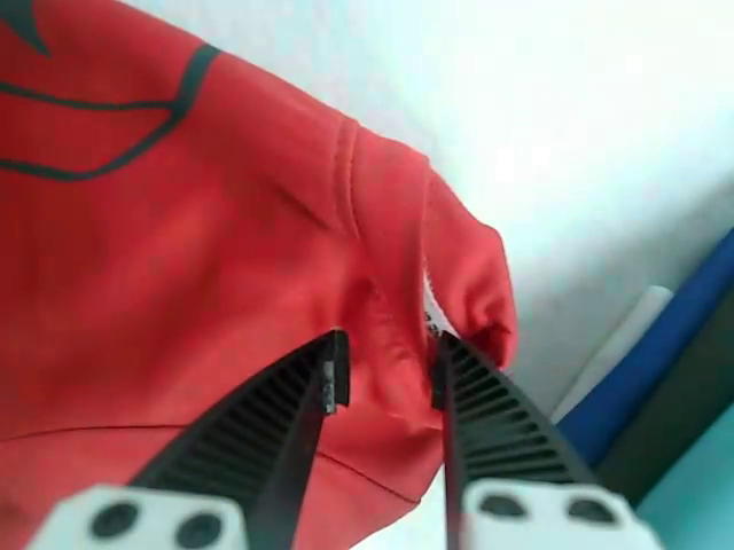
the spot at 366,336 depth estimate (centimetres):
15
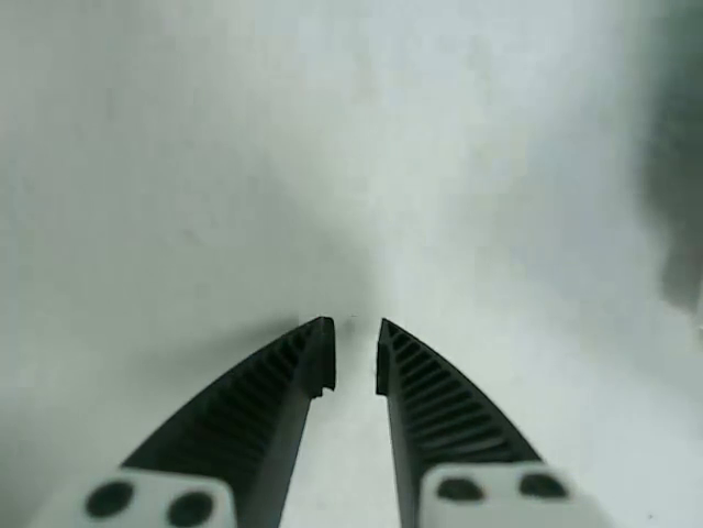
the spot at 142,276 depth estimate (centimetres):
12
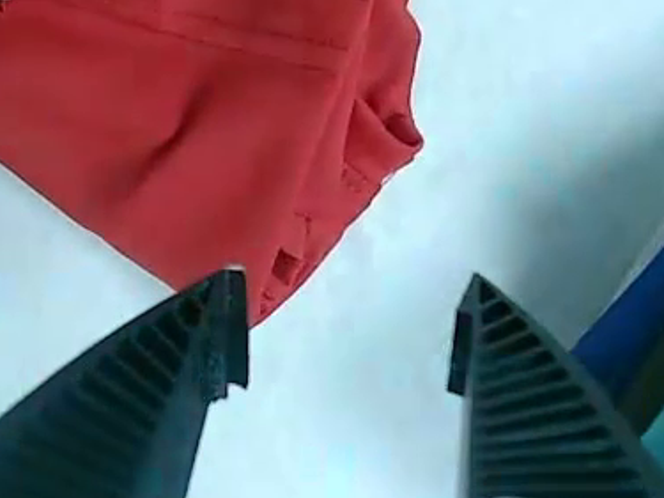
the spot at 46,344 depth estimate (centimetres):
23
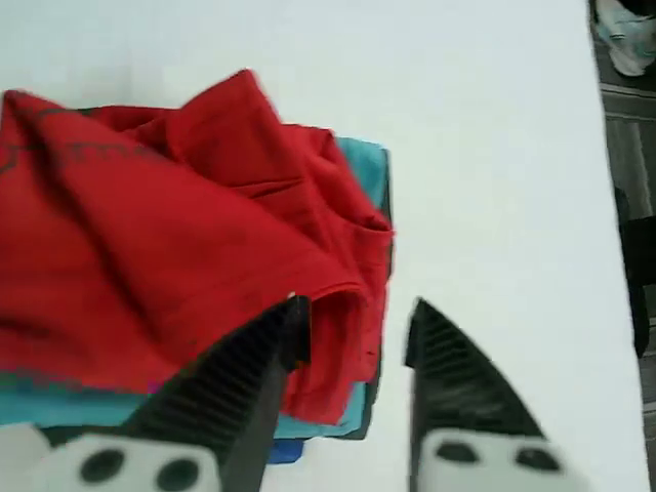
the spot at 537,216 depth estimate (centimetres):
35
